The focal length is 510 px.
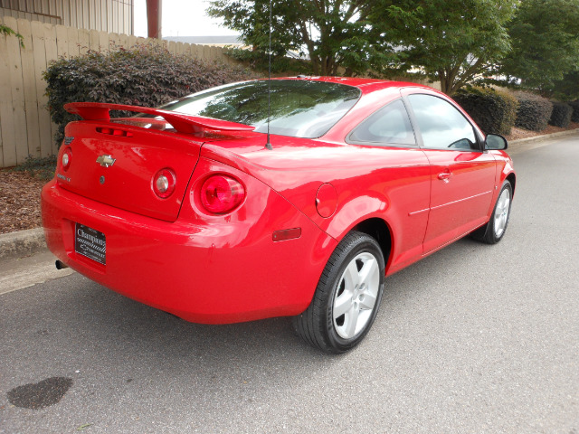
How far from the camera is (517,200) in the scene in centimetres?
736

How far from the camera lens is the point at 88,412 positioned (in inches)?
87.0

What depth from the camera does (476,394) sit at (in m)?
2.48

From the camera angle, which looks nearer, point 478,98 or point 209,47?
point 209,47

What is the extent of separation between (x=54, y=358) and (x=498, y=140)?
12.0 ft

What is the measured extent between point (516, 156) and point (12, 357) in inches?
518

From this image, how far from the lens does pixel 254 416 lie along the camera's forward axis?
7.37 ft

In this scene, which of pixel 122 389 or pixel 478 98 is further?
pixel 478 98

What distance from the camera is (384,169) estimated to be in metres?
2.89

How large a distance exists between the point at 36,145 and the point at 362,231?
5.64 meters

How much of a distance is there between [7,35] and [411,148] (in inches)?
225

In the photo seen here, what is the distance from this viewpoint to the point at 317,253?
8.02 feet

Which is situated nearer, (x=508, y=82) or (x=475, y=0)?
(x=475, y=0)

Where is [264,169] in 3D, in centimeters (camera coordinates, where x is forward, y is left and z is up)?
(224, 11, 21)

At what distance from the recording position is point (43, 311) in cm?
315

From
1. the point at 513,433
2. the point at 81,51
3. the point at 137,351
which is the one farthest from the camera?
the point at 81,51

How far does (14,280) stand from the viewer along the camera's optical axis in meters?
3.60

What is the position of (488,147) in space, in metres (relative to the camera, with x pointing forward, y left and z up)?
(4.27, -1.66, 0.58)

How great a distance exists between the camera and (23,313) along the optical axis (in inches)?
122

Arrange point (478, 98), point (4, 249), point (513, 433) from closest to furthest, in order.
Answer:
point (513, 433)
point (4, 249)
point (478, 98)

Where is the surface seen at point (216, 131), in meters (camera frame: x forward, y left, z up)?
(2.40, 0.34, 0.40)

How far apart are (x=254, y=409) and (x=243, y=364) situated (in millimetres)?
388

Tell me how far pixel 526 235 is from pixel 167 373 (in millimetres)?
4337
